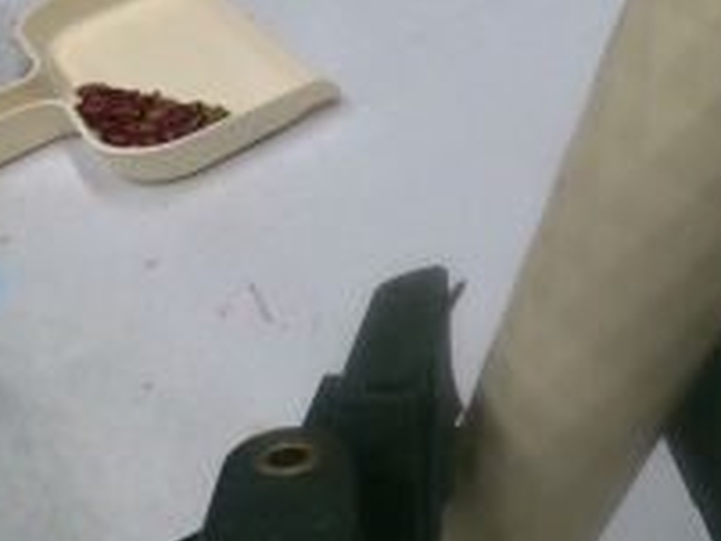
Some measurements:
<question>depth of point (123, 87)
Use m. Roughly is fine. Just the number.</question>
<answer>0.41</answer>
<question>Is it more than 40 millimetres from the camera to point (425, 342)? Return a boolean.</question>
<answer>True</answer>
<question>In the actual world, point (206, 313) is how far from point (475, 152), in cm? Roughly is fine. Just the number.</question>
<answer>12</answer>
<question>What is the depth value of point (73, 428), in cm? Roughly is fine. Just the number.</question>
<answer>27</answer>
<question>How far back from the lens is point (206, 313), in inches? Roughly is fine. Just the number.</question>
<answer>12</answer>
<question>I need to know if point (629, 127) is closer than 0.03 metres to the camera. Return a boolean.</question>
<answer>False</answer>
